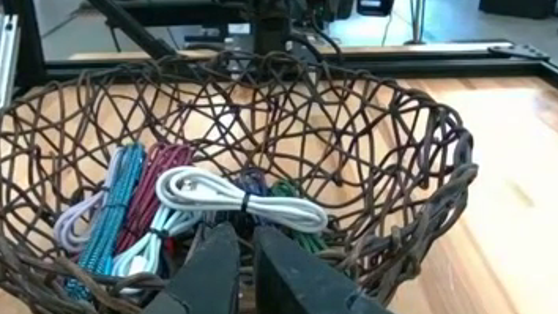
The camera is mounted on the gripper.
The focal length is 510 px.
Which one is more in the foreground, pixel <223, 294> or pixel <210, 24>?
Checking pixel <223, 294> against pixel <210, 24>, the one with less depth is pixel <223, 294>.
From where the camera stands, is pixel <517, 278> or pixel <350, 5> closer?
Between pixel <517, 278> and pixel <350, 5>, the one that comes first in depth is pixel <517, 278>.
Looking at this photo, what's the depth of pixel <473, 265> in mm?
The distance between the lens and pixel <473, 265> is 386 mm.
is pixel <528, 210> closer than 190 mm to the camera
Nope
At what distance from the camera does pixel <530, 256> appear in mm?
Along the camera's viewing axis, pixel <530, 256> is 398 mm out.
Based on this photo, what's the distance between pixel <473, 265> and pixel <528, 210> in mm?
As the crow flies, pixel <473, 265> to pixel <528, 210> is 98 mm.
Between pixel <350, 5> and pixel <223, 294>, what's the distance in mm?
Measured in 3D, the distance from pixel <350, 5> to pixel <223, 294> is 504 mm.
